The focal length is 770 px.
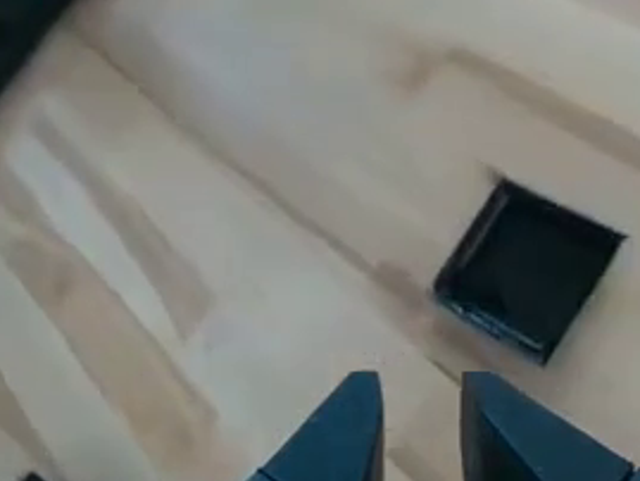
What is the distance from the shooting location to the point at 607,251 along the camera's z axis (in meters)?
0.31

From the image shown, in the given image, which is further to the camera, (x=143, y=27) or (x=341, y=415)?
(x=143, y=27)

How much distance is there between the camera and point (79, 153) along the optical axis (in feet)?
1.69

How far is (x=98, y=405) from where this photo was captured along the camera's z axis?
42.5 cm

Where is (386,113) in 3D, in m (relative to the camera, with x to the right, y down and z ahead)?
(0.035, -0.065, 0.403)

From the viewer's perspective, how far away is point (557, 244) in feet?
1.06

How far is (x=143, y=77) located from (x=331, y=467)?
0.47 m

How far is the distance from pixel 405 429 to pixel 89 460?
0.18 m

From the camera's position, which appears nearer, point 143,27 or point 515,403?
point 515,403

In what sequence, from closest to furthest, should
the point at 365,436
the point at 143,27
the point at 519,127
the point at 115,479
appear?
the point at 365,436 → the point at 519,127 → the point at 115,479 → the point at 143,27

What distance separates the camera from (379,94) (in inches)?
16.18

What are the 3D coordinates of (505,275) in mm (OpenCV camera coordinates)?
(80, 15, 330)

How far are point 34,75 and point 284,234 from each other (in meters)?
0.28

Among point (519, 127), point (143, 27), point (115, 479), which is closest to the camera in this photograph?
point (519, 127)

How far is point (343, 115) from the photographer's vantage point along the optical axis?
1.369ft

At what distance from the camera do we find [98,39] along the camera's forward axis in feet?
1.82

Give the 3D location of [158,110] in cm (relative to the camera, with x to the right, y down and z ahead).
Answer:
(-10.0, -8.0, 49.3)

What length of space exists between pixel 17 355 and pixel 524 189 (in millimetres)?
315

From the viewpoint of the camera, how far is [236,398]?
382 mm

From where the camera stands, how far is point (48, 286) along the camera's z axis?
481mm

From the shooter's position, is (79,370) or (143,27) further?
(143,27)

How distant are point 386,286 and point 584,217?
96 mm

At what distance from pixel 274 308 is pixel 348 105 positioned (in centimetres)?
11.5
